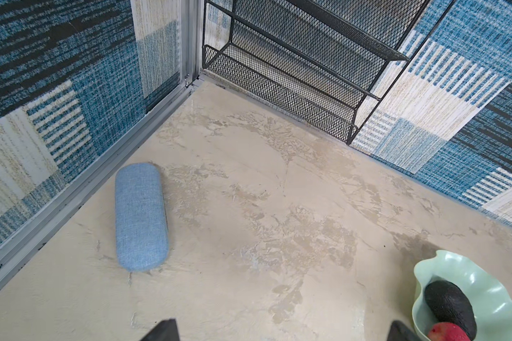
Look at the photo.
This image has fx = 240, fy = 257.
Q: One statement says the dark avocado is right of the image centre; another says it is left. Which should be rejected, the second or the first?
A: the second
Q: If one sentence says the dark avocado is not left of centre and another says the dark avocado is not right of centre, which sentence is wrong, the first or the second?
A: the second
